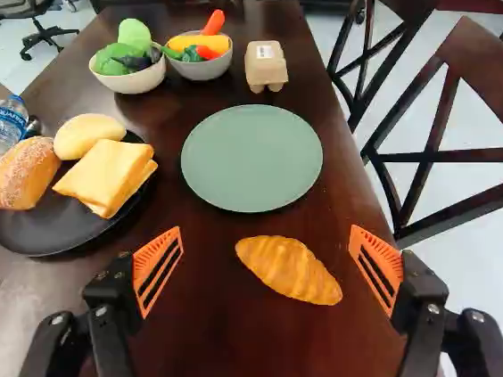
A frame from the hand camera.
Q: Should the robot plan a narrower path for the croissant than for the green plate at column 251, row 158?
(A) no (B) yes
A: (B)
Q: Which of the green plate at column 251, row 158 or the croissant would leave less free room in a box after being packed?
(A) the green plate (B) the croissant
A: (A)
